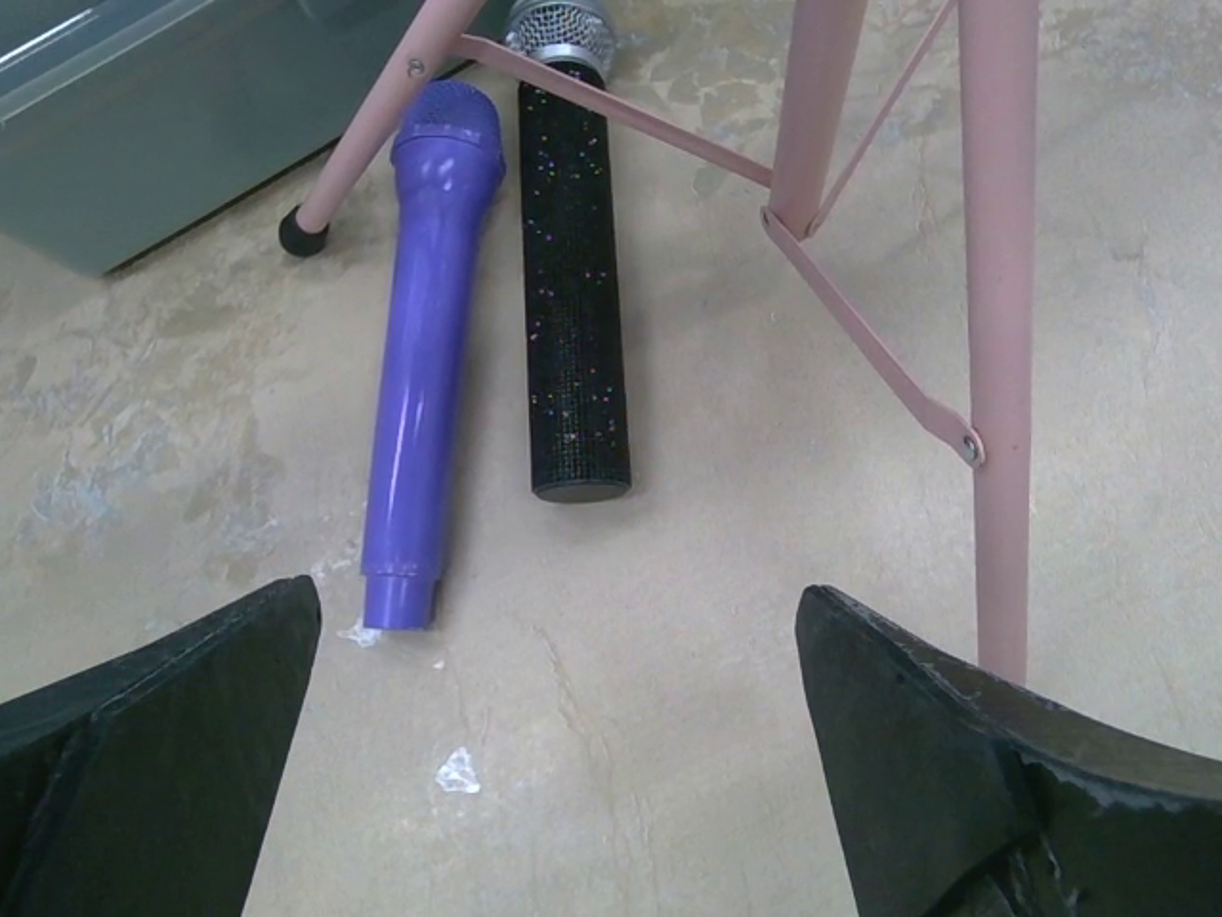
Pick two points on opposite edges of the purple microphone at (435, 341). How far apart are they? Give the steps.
True size: about 23.1 cm
Opposite edges: (413, 628), (455, 81)
Size in pixels = sqrt((455 - 413)^2 + (628 - 81)^2) = 549 px
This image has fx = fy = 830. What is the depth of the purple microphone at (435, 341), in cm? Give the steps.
Depth = focal length * true size / size in pixels = 830 * 23.1 / 549 = 34.9 cm
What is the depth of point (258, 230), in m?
0.395
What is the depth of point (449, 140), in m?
0.343
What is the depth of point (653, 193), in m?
0.376
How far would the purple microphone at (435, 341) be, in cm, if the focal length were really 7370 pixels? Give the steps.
Depth = focal length * true size / size in pixels = 7370 * 23.1 / 549 = 310.1 cm
